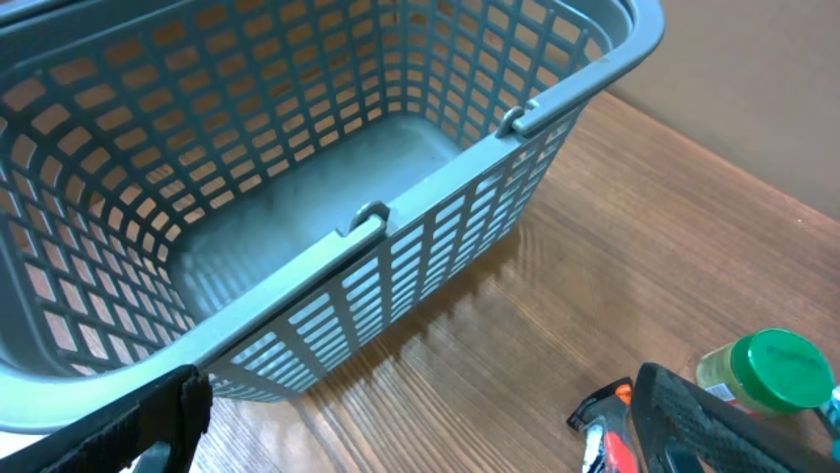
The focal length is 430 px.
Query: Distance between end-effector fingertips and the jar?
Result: 393 millimeters
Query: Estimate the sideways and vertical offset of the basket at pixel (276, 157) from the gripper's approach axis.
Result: left 167 millimeters, then down 60 millimeters
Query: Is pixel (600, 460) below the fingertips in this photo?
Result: yes
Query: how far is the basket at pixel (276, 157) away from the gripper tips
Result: 446 millimeters
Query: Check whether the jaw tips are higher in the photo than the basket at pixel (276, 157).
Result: no
